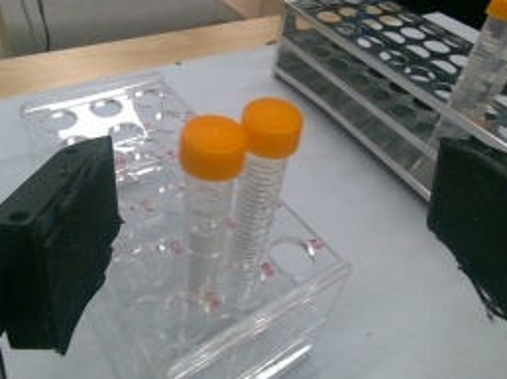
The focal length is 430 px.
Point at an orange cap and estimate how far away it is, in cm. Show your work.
Pixel: (213, 138)
Opposite edges: (181, 148), (246, 148)
Size in pixels = 246 − 181 = 65 px
True size ≈ 2.0 cm
Depth = focal length × true size ÷ size in pixels = 430 × 2.0 ÷ 65 = 13.2 cm
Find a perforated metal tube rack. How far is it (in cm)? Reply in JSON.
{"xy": [370, 59], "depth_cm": 29.3}
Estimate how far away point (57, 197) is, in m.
0.070
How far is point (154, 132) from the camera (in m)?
0.212
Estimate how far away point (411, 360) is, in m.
0.208
